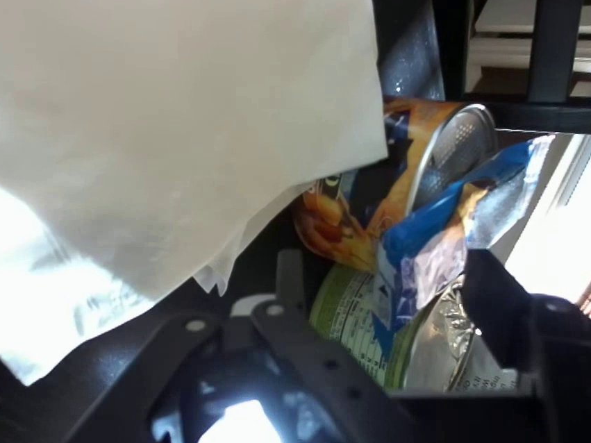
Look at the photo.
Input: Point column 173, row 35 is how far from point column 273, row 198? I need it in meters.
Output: 0.074 meters
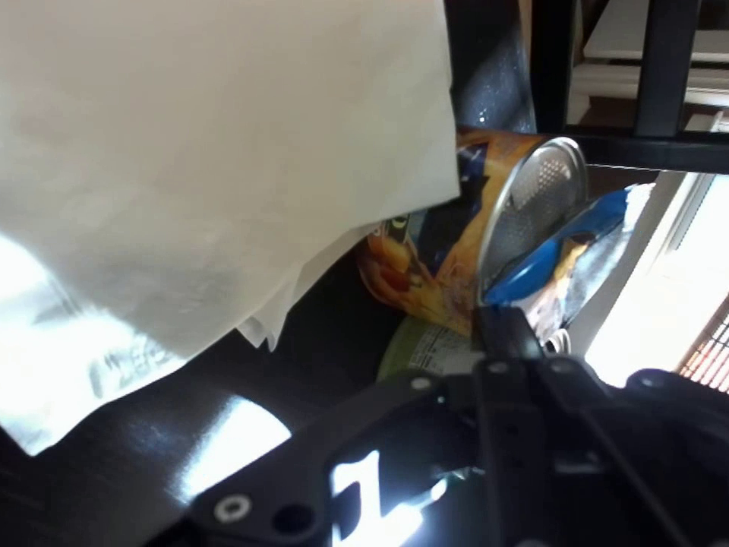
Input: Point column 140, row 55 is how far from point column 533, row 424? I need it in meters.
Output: 0.124 meters
